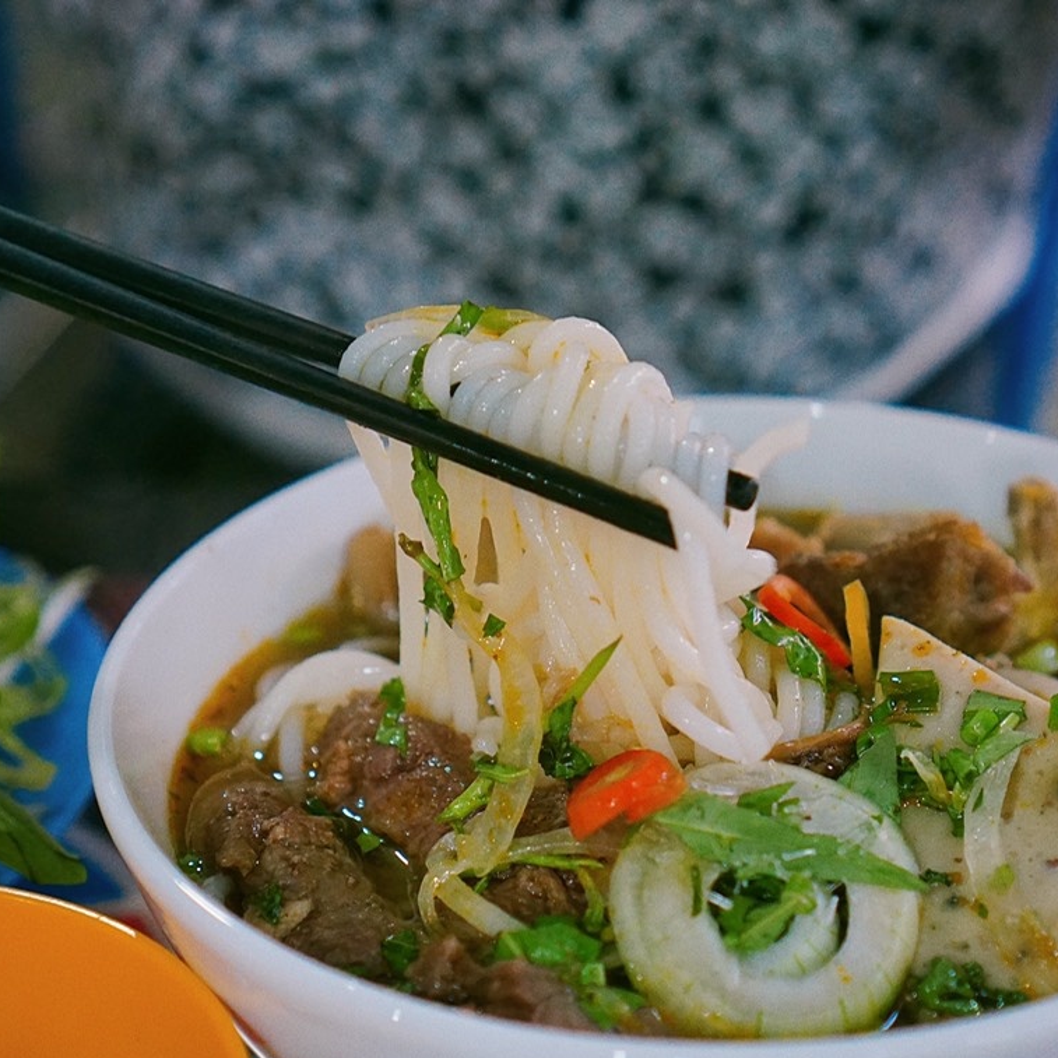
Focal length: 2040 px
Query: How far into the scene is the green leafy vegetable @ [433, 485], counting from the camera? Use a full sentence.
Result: The camera is separated from the green leafy vegetable @ [433, 485] by 13.2 inches.
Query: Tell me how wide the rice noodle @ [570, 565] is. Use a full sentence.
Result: The rice noodle @ [570, 565] is roughly 2.4 inches across.
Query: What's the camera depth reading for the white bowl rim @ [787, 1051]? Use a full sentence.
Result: The scene depth at the white bowl rim @ [787, 1051] is 10.1 inches.
